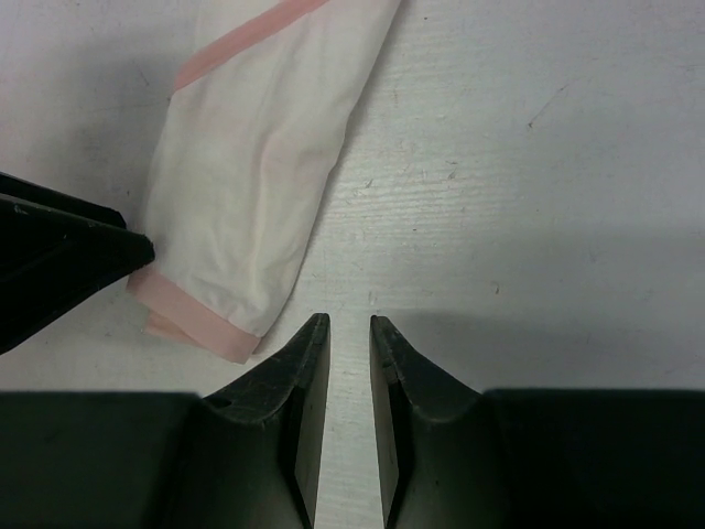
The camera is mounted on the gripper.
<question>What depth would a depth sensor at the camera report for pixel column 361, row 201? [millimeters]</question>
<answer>197</answer>
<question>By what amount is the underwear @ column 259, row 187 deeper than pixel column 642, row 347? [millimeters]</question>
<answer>41</answer>
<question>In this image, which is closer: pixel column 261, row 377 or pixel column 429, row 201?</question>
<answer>pixel column 261, row 377</answer>
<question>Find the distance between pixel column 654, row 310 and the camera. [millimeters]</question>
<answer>167</answer>
